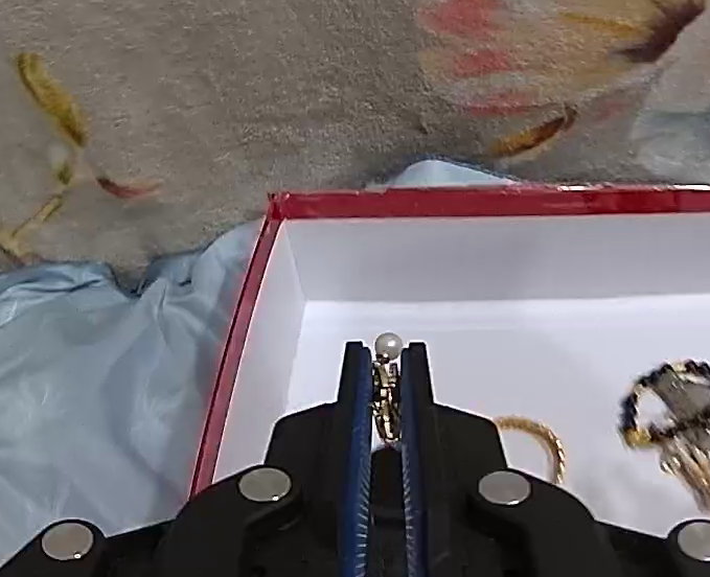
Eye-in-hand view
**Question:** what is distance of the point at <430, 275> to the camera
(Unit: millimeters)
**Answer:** Roughly 379 millimeters from the viewpoint.

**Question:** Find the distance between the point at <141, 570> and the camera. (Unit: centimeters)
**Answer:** Somewhere near 7.4 centimeters.

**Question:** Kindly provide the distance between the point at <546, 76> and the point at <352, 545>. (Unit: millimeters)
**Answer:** 318 millimeters or so.

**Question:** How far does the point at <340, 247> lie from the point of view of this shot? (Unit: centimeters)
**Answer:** Estimated at 36.8 centimeters.

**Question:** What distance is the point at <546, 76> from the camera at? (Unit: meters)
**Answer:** The camera is 0.337 meters from the point at <546, 76>.

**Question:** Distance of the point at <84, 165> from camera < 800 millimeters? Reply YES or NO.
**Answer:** YES

